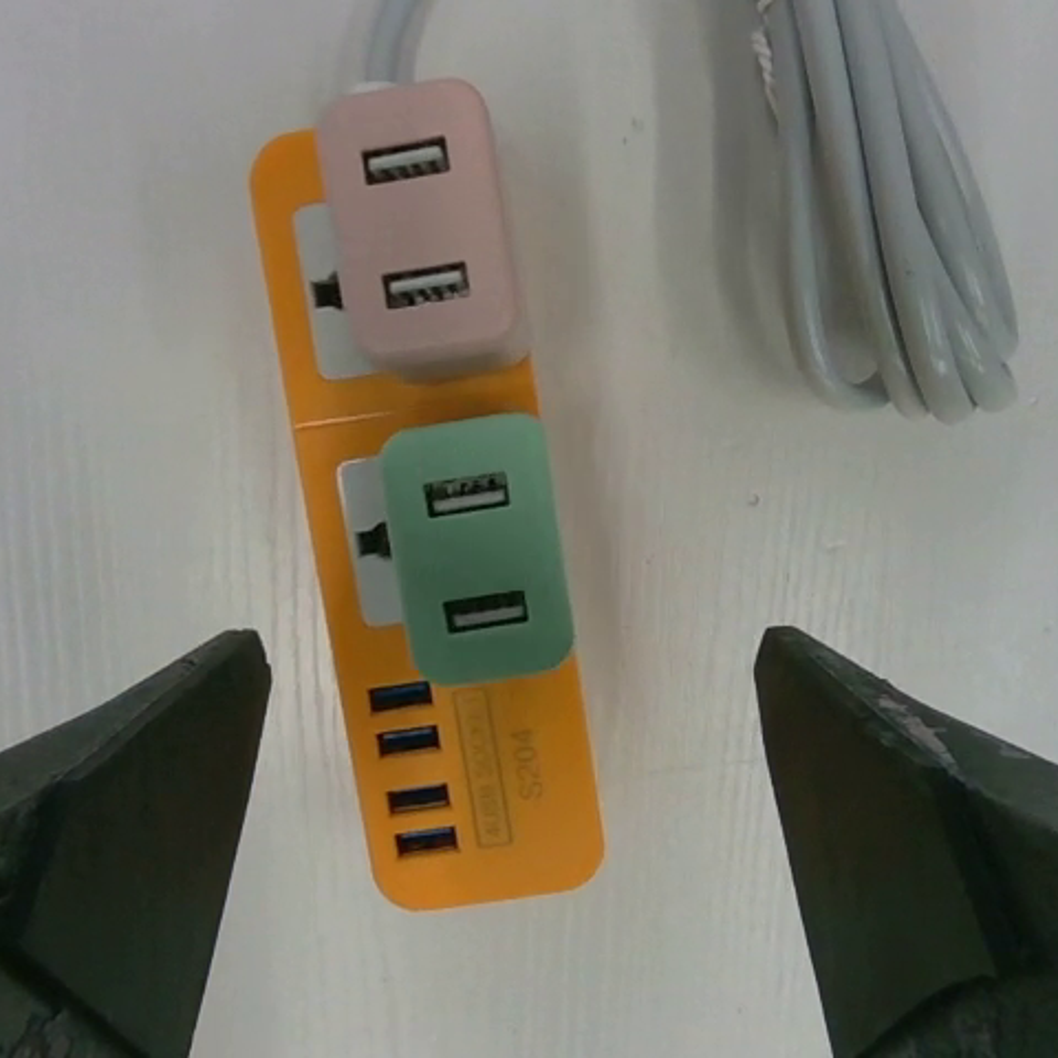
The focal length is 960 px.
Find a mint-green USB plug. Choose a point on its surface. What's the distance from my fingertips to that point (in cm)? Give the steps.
Where the fingertips would meet: pixel (509, 651), depth ≈ 14.9 cm
Mint-green USB plug: pixel (470, 512), depth ≈ 14.2 cm
Forward = object depth − fingertip depth = 14.2 − 14.9 = -0.7 cm
Right of the fingertips ≈ -0.6 cm
Down from the fingertips ≈ -2.1 cm
Straight-line distance = √(forward² + right² + down²) = √((-0.7)² + (-0.6)² + (-2.1)²) = 2.3 cm
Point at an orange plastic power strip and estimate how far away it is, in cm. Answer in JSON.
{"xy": [510, 761], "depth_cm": 19.3}
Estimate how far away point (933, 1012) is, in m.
0.087
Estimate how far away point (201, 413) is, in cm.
21.6
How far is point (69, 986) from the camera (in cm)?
8.5
